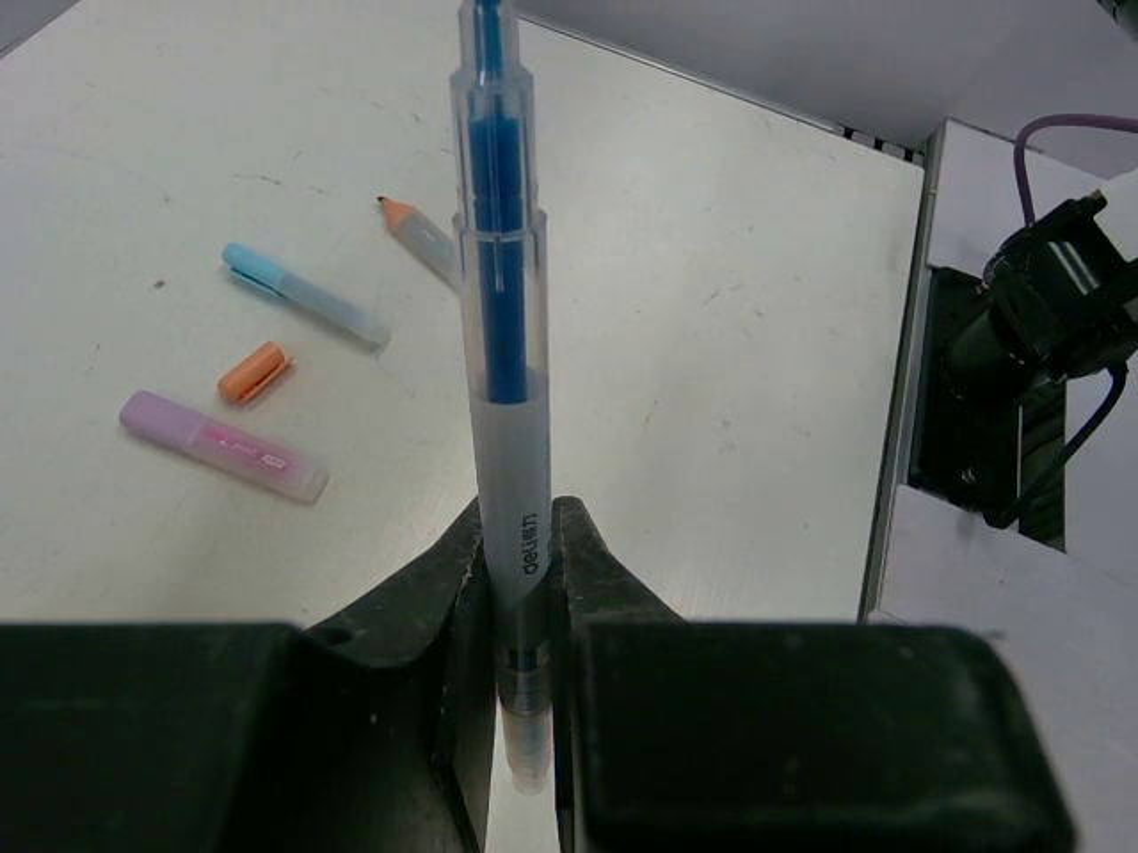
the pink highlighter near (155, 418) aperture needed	24 mm.
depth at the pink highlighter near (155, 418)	388 mm.
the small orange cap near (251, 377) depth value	407 mm.
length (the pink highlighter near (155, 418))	119 mm.
